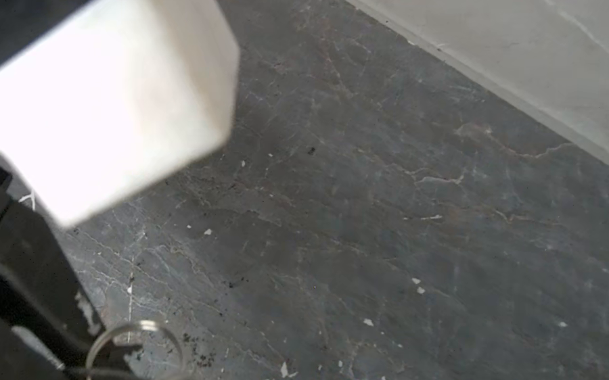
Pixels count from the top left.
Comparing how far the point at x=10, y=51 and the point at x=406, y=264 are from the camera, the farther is the point at x=406, y=264.
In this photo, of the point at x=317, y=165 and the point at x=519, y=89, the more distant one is the point at x=519, y=89.
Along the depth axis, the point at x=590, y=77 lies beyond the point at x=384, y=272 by 84 millimetres.
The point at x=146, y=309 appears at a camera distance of 337 millimetres.
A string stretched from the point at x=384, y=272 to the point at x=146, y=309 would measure 194 millimetres.
